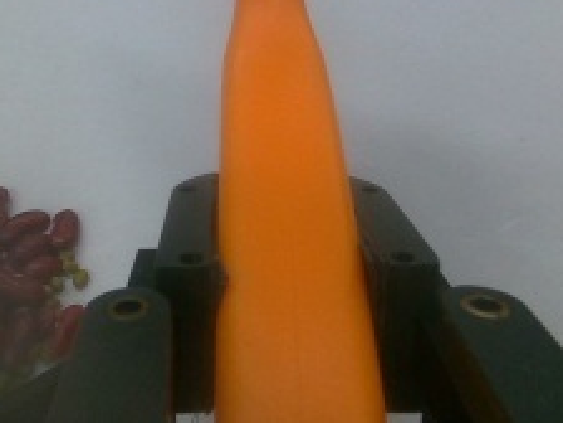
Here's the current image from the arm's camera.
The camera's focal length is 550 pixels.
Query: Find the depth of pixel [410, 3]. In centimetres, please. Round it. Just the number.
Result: 23
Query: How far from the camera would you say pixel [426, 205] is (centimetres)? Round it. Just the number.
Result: 17
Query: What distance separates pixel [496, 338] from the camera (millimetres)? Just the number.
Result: 67
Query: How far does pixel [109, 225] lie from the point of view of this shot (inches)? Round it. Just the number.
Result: 7
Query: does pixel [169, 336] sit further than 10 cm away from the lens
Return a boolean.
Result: False
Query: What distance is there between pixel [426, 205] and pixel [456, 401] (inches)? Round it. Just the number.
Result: 4
